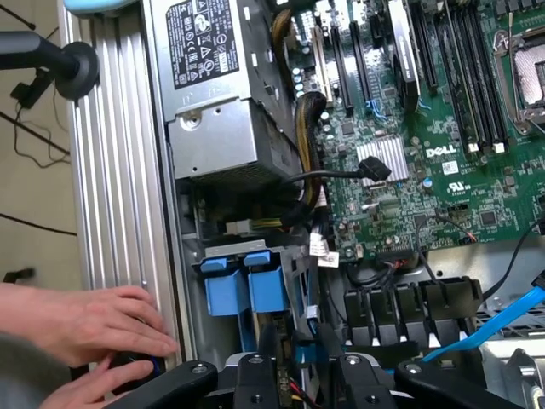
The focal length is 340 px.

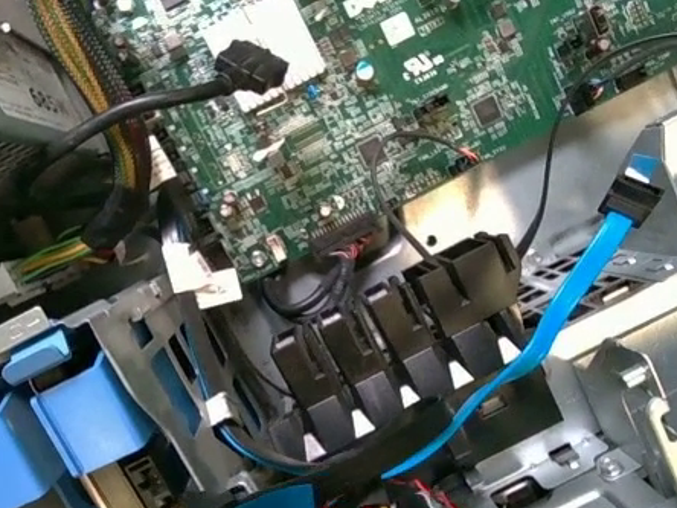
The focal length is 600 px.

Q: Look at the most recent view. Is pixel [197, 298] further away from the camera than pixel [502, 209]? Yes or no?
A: no
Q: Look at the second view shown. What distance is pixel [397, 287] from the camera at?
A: 23.4 cm
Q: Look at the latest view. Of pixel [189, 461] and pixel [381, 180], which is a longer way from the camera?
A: pixel [381, 180]
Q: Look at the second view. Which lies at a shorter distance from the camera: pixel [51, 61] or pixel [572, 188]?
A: pixel [51, 61]
